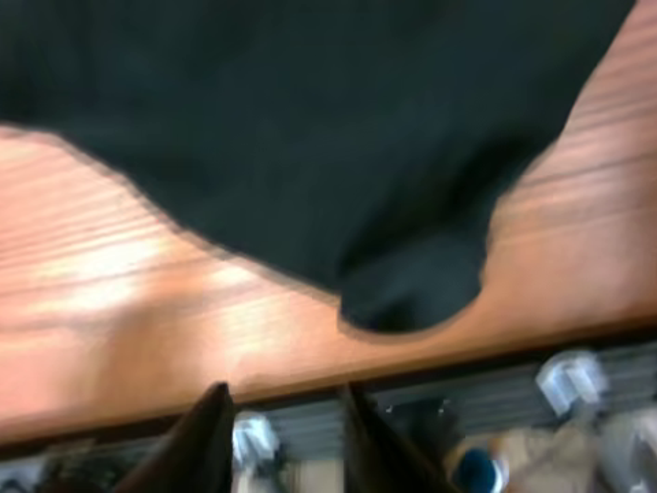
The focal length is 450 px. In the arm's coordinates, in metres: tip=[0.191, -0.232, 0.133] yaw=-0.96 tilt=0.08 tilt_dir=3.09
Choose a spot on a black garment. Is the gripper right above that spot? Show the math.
Black garment: pixel (327, 125)
Spot straight below the gripper: (304, 171)
Gap right in the picture ≈ 0.011 m
Gap up in the picture ≈ 0.024 m
Picture right, in the arm's axes = (cos(yaw), sin(yaw)) = (cos(-0.96), sin(-0.96)) = (0.574, -0.819)
Picture up, in the arm's axes = (-sin(yaw), cos(yaw)) = (0.819, 0.574)
Move = gap right × picture right + gap up × picture up = 0.011 × (0.574, -0.819) + 0.024 × (0.819, 0.574) = (0.026, 0.005) m
New position = tip + move = (0.191, -0.232) + (0.026, 0.005) = (0.217, -0.227) m
Distance to move = √(0.026² + 0.005²) = 0.026 m
Lined up (within 0.02 m)? 0.026 ≥ 0.02, so no
